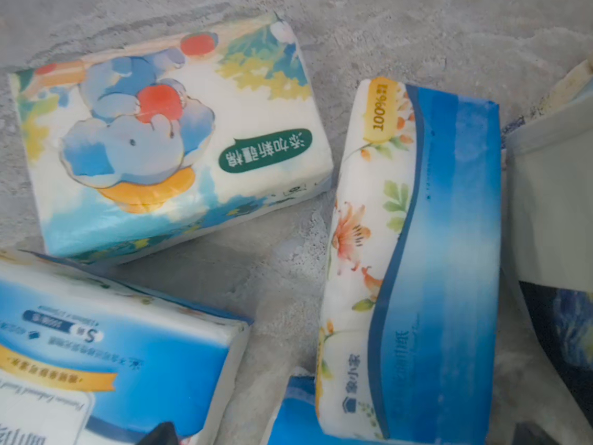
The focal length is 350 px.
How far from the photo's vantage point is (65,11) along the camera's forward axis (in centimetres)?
27.2

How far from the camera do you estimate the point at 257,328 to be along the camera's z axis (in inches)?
8.78

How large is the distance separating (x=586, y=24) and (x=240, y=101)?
0.923 ft

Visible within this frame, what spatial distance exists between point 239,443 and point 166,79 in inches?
7.55

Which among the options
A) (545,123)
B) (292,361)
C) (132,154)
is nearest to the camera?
(545,123)

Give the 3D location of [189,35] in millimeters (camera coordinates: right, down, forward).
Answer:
(-53, -90, 201)

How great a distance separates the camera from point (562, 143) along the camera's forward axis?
0.405 ft

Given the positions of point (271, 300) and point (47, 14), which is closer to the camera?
point (271, 300)

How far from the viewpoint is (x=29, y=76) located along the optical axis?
0.662 feet

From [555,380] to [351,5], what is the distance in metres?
0.285

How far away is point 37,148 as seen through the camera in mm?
191

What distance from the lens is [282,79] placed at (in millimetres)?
194

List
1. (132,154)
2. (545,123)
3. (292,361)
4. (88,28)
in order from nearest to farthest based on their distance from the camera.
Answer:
1. (545,123)
2. (132,154)
3. (292,361)
4. (88,28)

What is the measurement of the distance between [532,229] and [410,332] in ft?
0.252

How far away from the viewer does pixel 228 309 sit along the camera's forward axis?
0.742 ft

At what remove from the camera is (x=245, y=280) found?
229 millimetres

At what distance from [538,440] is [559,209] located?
0.300 feet

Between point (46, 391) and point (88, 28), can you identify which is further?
point (88, 28)

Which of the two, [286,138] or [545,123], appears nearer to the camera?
[545,123]

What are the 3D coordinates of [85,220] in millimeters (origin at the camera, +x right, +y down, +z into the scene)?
(-96, 0, 183)

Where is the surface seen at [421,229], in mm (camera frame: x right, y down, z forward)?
(53, 3, 140)

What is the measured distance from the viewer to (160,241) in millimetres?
207

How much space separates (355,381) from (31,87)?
202mm
